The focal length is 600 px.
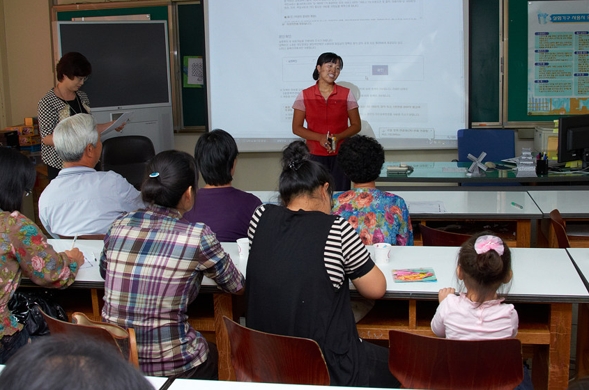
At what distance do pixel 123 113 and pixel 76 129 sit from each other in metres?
2.22

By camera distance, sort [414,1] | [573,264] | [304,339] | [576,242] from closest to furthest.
[304,339] → [573,264] → [576,242] → [414,1]

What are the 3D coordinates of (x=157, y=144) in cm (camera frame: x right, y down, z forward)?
(-131, -49, 578)

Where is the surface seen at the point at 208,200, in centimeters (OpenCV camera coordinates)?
(-39, 3, 279)

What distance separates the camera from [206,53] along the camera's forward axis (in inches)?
227

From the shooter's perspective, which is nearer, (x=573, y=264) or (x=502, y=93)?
(x=573, y=264)

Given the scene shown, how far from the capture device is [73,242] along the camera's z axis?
2910mm

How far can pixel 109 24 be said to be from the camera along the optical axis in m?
5.72

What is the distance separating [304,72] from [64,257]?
3.69 meters

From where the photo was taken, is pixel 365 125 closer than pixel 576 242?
No

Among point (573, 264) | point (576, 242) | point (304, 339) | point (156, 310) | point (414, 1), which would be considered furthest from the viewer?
point (414, 1)

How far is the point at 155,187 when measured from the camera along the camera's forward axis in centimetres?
202

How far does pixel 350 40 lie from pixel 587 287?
383cm

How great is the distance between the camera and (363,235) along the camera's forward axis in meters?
2.66

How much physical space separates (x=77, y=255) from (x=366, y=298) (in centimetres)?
121

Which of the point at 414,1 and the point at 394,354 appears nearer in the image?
the point at 394,354

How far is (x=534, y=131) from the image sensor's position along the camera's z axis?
5531 mm

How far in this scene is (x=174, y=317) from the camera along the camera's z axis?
2.05 meters

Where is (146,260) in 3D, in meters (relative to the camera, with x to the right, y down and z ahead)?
(-0.48, 0.21, 1.97)

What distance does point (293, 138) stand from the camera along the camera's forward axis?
5.81m

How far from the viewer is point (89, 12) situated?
6.13 meters

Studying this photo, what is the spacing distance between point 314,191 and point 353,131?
279 centimetres

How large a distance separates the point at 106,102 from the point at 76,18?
1100 mm
